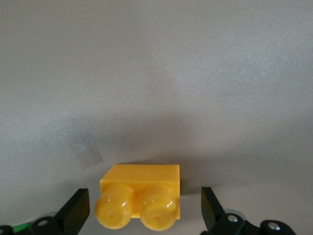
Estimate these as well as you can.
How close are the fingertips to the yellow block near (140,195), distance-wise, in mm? 22 mm
